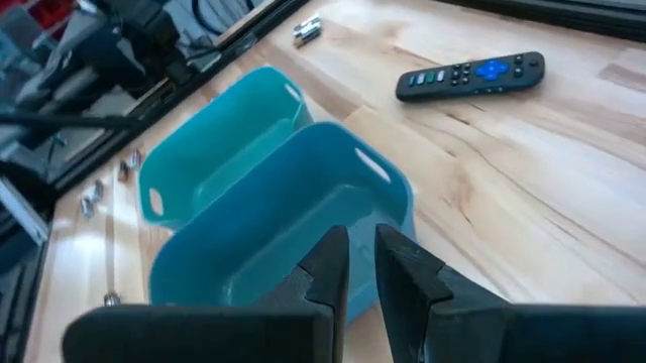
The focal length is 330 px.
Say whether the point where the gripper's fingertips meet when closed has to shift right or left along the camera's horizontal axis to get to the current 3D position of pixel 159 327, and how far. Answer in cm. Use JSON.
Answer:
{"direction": "left", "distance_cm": 2.8}

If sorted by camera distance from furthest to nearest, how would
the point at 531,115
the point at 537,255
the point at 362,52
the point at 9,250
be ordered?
the point at 9,250
the point at 362,52
the point at 531,115
the point at 537,255

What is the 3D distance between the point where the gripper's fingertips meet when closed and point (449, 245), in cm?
17.2

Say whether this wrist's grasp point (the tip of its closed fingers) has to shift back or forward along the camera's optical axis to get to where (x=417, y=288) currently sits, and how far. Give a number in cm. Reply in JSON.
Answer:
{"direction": "back", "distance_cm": 4.4}

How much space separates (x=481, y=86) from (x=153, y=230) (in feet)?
1.445

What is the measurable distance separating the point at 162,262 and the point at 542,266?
293 millimetres

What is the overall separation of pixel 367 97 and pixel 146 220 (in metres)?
0.286

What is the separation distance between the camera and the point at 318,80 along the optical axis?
486 millimetres

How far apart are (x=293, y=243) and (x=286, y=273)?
0.100 ft

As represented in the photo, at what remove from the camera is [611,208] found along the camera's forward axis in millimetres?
221

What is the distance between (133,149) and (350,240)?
541mm

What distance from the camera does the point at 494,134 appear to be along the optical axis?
0.974 feet

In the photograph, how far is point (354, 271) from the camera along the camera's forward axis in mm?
277

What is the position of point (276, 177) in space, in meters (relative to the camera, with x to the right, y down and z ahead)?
(-0.048, -0.007, 0.304)

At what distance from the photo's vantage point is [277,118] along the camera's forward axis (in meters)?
0.446

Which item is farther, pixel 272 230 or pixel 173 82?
pixel 173 82

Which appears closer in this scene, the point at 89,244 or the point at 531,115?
the point at 531,115

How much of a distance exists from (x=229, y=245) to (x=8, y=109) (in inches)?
21.34

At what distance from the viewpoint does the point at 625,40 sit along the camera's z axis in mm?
294

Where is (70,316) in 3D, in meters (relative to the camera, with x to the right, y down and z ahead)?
(-0.337, 0.171, 0.422)

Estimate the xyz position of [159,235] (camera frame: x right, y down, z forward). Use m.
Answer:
(-0.226, 0.067, 0.437)

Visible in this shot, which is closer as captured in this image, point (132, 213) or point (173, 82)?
point (132, 213)

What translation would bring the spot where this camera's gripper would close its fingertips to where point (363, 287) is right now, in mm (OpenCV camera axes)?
(13, 50, 108)

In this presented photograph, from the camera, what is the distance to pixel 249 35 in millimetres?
674

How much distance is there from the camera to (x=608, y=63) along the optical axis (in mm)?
288

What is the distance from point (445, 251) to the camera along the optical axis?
0.255m

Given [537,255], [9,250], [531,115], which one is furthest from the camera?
[9,250]
